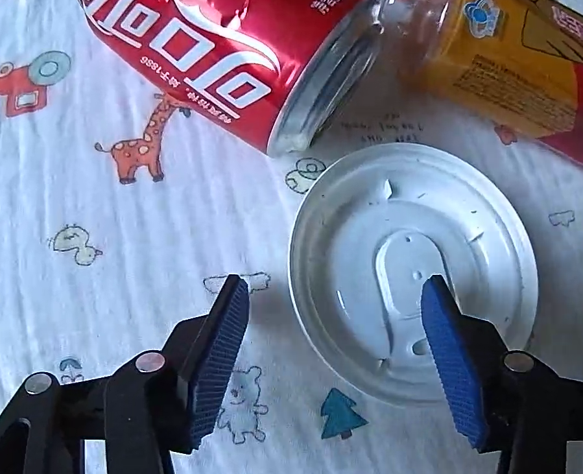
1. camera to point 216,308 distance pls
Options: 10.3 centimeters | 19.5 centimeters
10.3 centimeters
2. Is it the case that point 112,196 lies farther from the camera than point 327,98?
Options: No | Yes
Yes
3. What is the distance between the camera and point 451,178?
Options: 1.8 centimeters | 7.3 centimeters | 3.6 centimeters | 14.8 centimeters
14.8 centimeters
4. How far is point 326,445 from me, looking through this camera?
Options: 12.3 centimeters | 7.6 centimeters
12.3 centimeters
